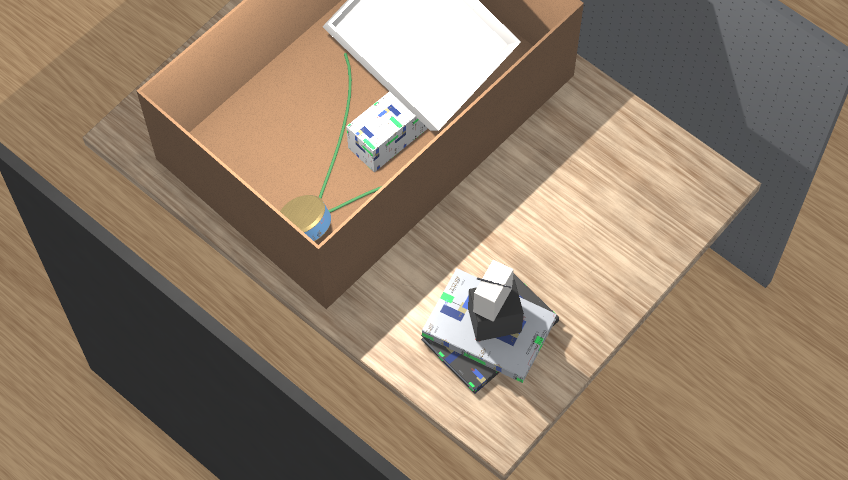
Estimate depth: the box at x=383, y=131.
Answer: Looks like 9 feet.
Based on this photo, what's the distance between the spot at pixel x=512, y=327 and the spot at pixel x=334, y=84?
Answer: Roughly 2 feet in a straight line.
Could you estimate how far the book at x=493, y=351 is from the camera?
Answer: Its depth is about 9 feet.
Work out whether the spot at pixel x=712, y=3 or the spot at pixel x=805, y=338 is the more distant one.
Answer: The farther one is the spot at pixel x=805, y=338.
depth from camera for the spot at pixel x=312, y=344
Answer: Depth: 12 feet.
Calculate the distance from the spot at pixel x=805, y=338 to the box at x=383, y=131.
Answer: approx 4 feet
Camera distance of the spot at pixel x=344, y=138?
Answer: Its depth is about 10 feet.
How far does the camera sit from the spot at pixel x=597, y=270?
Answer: That's 9 feet.
